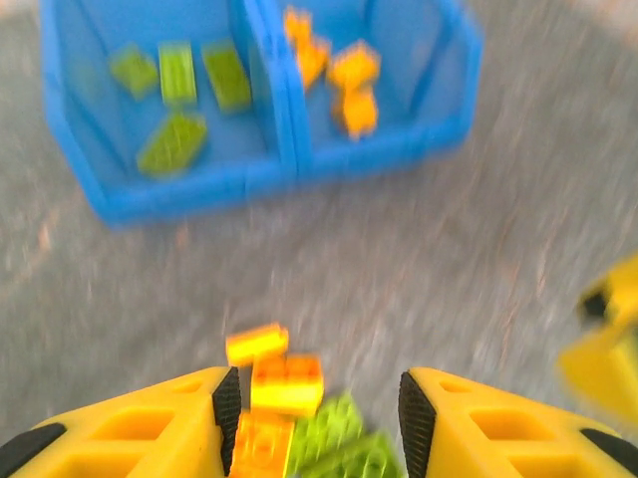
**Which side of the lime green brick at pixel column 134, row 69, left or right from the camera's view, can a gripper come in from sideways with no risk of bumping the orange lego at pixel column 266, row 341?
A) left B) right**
A

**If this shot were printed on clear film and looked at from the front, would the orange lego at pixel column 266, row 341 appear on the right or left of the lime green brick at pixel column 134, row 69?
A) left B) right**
B

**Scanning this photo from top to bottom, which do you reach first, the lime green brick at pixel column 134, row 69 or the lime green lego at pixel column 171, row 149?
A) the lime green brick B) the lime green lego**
A

